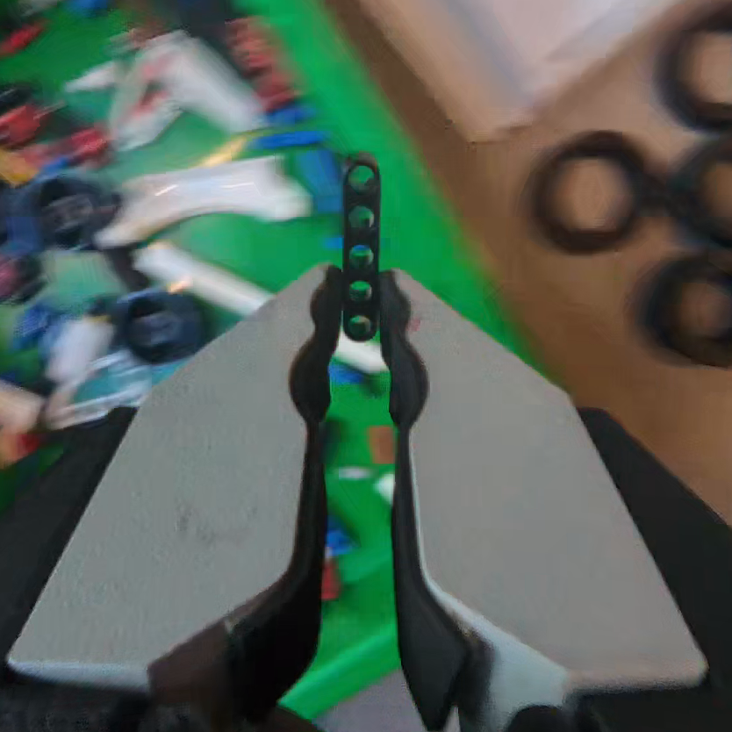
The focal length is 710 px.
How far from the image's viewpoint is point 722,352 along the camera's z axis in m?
0.25

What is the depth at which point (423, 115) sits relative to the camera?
265 mm

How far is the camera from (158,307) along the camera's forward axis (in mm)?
266

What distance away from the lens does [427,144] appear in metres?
0.27

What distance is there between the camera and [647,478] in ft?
0.28

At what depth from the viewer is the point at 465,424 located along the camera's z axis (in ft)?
0.30

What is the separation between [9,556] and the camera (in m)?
0.08

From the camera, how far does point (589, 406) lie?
283 mm

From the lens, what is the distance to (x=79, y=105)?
0.878 ft
